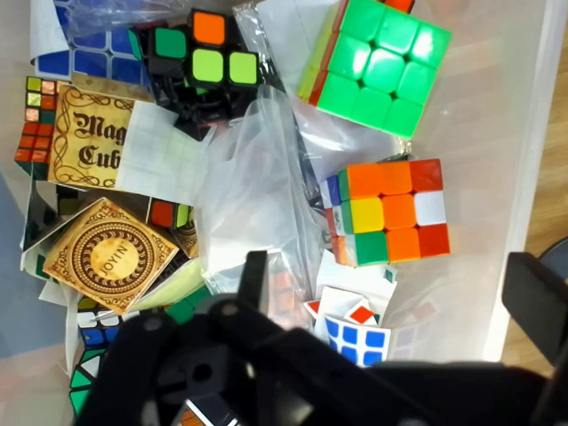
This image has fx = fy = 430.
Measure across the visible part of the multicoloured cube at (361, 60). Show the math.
True size ≈ 6.8 cm
Opposite edges: (315, 43), (432, 86)
Apparent size = √((432 − 315)² + (86 − 43)²) = 125 px
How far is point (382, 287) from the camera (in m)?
0.319
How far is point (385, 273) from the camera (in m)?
0.299
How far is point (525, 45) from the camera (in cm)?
18.5
